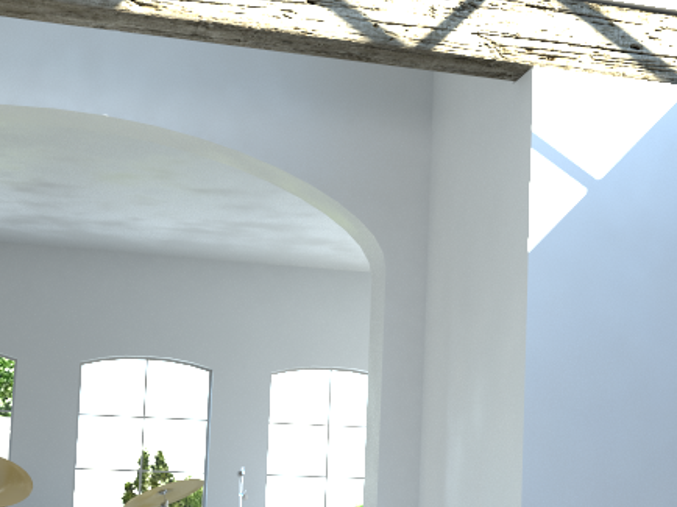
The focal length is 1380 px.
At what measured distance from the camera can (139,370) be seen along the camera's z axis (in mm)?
10510

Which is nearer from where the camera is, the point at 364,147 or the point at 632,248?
the point at 632,248

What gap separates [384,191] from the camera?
18.3ft

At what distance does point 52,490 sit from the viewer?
10156 mm

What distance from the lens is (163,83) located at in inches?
216

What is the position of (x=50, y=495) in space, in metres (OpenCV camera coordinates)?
(-2.05, 1.74, 10.15)

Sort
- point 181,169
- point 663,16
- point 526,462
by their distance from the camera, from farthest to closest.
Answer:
point 181,169 > point 663,16 > point 526,462

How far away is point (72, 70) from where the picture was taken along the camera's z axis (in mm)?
5429

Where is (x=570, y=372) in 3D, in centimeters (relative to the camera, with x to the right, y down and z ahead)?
(72, 37, 428)

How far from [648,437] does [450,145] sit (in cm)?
156

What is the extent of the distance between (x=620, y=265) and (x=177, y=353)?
6501mm

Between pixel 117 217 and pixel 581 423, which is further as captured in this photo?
pixel 117 217

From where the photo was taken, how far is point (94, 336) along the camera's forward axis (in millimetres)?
10388

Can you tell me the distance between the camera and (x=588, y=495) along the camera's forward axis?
4.23m

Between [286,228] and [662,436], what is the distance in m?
5.20

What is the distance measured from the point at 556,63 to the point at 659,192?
53cm

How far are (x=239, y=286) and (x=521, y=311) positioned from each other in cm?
645

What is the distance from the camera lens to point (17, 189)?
8500 mm

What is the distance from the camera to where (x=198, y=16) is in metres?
4.25

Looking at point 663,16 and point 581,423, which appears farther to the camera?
point 663,16

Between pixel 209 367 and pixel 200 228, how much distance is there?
4.88 ft

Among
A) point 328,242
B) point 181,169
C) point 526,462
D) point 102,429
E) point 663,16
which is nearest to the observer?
point 526,462

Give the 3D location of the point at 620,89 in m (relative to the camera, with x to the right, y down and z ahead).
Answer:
(0.91, -0.53, 4.47)
